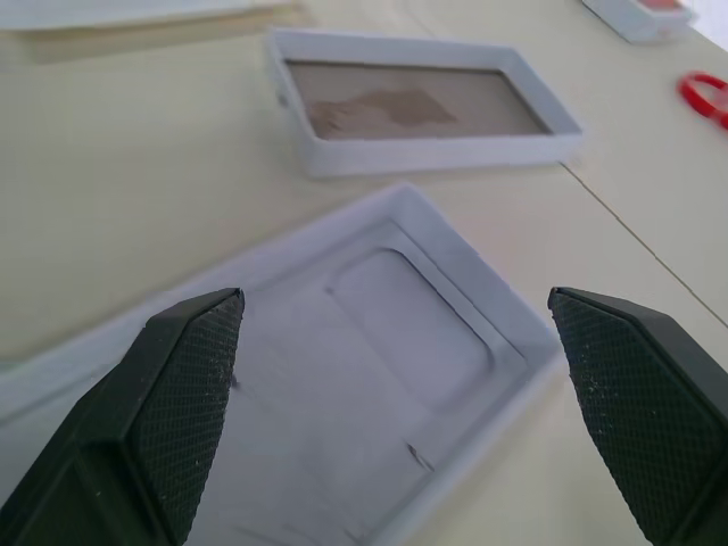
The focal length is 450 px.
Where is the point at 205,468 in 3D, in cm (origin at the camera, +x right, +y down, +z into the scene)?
(-2.6, 3.4, 7.7)

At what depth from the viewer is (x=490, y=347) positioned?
199 mm

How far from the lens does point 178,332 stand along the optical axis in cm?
7.2

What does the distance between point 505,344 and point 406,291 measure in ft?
0.165

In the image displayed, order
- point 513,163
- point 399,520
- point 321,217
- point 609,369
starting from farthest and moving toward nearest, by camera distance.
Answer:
point 513,163, point 321,217, point 399,520, point 609,369

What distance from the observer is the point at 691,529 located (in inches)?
2.42

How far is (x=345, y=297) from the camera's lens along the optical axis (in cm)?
19.3

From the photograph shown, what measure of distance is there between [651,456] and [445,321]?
5.29 inches

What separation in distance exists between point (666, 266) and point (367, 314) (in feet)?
0.645

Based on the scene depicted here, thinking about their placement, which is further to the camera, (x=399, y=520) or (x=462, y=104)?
(x=462, y=104)

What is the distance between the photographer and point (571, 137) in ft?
0.949

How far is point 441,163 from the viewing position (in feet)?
0.816

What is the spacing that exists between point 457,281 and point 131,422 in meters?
0.172

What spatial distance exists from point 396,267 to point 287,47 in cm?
14.8

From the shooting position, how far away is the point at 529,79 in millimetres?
321

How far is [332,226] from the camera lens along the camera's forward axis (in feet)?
0.660

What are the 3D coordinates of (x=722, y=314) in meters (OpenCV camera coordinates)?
(0.211, 0.024, 0.256)

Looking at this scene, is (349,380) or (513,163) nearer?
(349,380)

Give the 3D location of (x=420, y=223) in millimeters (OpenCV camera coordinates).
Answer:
(30, -23, 214)

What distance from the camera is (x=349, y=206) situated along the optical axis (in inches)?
8.27

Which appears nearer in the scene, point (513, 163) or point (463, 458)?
point (463, 458)

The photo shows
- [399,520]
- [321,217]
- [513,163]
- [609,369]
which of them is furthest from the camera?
[513,163]

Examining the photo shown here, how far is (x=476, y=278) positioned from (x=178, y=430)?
160 mm
